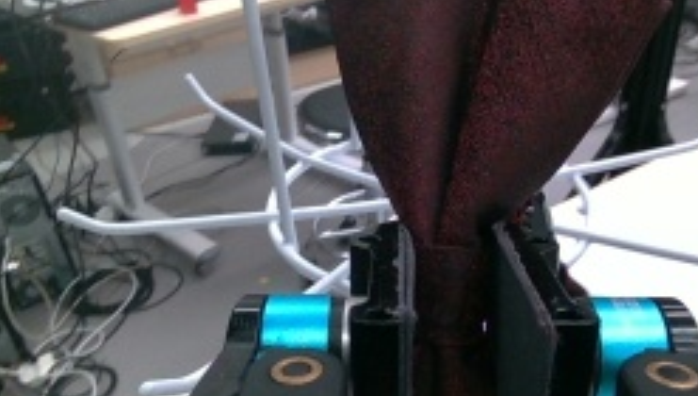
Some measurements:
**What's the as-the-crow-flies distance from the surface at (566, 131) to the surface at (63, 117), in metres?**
2.761 m

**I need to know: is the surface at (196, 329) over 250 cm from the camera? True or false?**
false

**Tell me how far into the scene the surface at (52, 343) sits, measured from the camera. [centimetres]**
About 144.7 cm.

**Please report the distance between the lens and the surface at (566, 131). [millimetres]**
90 mm or so.

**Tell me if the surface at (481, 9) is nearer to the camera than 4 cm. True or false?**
false

